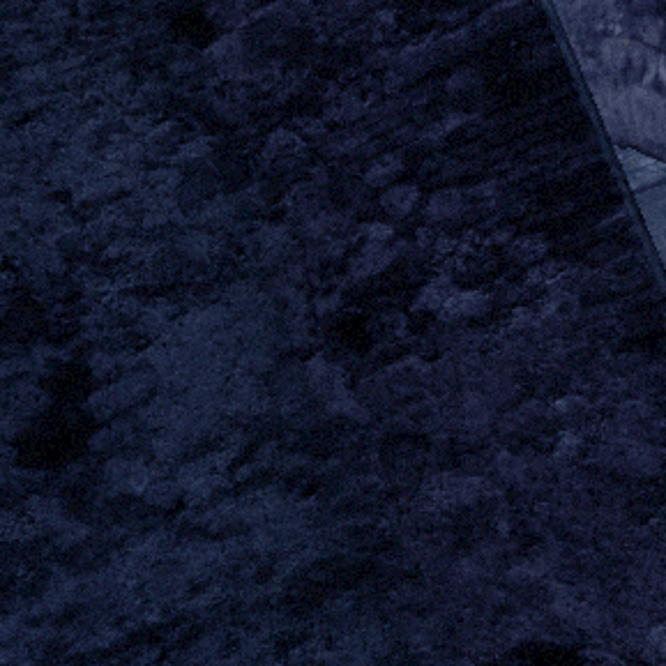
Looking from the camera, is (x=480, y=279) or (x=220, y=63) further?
(x=220, y=63)

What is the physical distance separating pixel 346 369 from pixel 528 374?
0.78 metres

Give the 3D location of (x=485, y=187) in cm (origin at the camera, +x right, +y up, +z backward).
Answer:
(60, 58, -289)

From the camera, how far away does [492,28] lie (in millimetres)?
2748

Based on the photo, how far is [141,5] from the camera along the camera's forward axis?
322 centimetres

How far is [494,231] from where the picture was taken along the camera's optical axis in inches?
115

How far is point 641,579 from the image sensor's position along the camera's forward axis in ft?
9.64

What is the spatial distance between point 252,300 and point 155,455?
79 cm

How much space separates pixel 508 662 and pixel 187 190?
8.15 ft

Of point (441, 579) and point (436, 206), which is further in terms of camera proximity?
point (441, 579)

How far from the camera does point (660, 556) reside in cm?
290

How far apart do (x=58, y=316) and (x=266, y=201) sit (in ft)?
3.33

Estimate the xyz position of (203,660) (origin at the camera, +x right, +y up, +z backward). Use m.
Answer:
(-0.55, -1.40, -3.21)

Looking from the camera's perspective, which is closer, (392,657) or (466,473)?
(466,473)

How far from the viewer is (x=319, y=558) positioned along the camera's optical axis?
3331mm

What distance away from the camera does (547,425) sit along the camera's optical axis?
2.96 metres

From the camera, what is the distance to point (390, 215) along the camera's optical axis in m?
3.06

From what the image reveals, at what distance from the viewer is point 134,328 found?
3183mm

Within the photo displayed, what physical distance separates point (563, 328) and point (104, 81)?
2.20m

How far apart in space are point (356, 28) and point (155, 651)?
272 centimetres

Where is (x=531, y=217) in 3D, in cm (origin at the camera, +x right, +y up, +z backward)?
(77, 45, -285)
